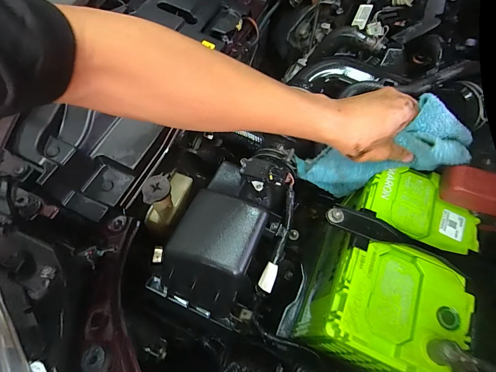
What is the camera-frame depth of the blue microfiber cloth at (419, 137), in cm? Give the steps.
Edges: (297, 175), (468, 129)
Real size across the line of sight ≈ 21.6 cm
Size in the image = √((468 - 297)² + (175 - 129)²) = 177 px
Focal length ≈ 300 px
Distance from the camera = focal length × real size / size in the image = 300 × 21.6 / 177 = 36.6 cm
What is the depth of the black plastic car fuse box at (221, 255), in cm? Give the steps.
Edges: (240, 168), (173, 301)
Real size across the line of sight ≈ 18.8 cm
Size in the image = √((240 - 173)² + (301 - 168)²) = 149 px
Distance from the camera = focal length × real size / size in the image = 300 × 18.8 / 149 = 37.9 cm
